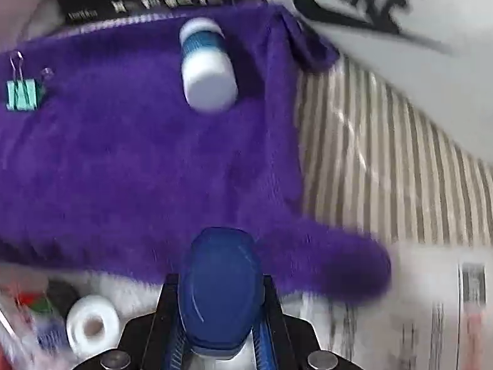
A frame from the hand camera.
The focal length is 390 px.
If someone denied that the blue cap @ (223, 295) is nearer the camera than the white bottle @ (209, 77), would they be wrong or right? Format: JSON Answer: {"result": "wrong"}
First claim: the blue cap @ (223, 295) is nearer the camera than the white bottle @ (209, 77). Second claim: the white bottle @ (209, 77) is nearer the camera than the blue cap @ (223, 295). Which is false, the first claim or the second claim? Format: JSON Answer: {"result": "the second claim"}
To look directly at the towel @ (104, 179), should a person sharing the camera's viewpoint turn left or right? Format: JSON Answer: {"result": "left"}
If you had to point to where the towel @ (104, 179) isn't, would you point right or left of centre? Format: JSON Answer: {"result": "right"}
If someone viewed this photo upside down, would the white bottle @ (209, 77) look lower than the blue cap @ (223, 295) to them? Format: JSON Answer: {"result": "yes"}
